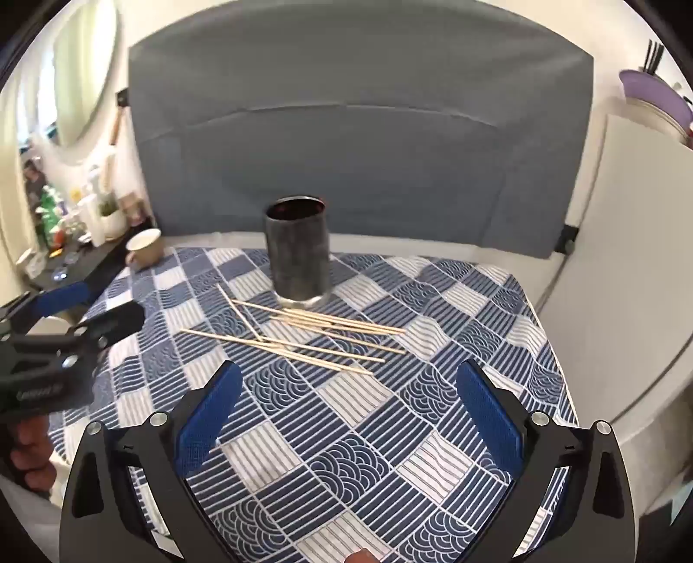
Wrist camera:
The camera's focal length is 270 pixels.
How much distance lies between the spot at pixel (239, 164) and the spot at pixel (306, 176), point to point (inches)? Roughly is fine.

7

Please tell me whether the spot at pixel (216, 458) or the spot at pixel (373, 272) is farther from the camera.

spot at pixel (373, 272)

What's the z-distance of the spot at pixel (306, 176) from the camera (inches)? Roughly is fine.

22

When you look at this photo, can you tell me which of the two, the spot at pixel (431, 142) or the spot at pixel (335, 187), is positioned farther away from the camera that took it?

spot at pixel (335, 187)

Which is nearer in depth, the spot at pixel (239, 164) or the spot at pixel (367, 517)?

spot at pixel (367, 517)

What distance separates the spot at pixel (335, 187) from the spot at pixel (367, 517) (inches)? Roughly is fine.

23

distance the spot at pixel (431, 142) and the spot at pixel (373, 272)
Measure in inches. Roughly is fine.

12

